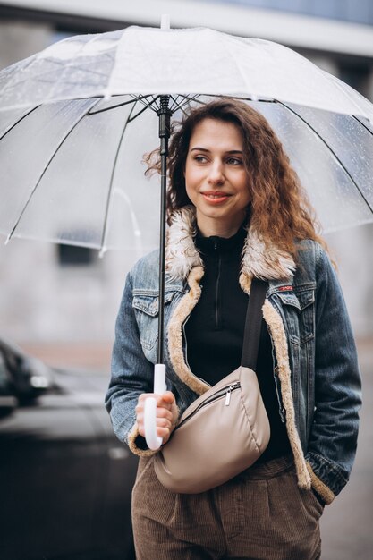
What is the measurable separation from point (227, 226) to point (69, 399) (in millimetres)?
2988

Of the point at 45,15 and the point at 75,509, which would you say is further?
the point at 45,15

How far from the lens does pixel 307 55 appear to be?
17344mm

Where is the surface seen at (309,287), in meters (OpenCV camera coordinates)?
(0.38, 0.02, 2.38)

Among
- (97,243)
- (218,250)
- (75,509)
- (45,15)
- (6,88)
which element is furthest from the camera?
(45,15)

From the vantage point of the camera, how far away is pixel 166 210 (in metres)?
2.71

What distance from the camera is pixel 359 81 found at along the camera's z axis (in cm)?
1805

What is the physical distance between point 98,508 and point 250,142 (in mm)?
2855

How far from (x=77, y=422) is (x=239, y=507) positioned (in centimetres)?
288

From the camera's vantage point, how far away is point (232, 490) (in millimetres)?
2273

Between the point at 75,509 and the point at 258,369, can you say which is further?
the point at 75,509

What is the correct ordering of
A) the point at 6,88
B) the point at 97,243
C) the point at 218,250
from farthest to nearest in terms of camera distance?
the point at 97,243 → the point at 218,250 → the point at 6,88

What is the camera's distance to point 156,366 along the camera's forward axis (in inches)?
86.4

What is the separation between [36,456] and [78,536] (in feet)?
2.09

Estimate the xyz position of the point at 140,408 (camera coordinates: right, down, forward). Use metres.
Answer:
(-0.13, 0.36, 2.12)

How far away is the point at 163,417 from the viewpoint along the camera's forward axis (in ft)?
6.93

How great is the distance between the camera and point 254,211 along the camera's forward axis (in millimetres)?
2398

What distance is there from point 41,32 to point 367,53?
7.56 metres

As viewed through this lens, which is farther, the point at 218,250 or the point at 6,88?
the point at 218,250

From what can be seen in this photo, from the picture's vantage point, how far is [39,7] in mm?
15039

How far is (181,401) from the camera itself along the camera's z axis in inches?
95.0

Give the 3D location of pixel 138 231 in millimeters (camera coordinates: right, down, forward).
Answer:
(-204, -206, 3234)

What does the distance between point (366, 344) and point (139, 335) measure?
1496cm
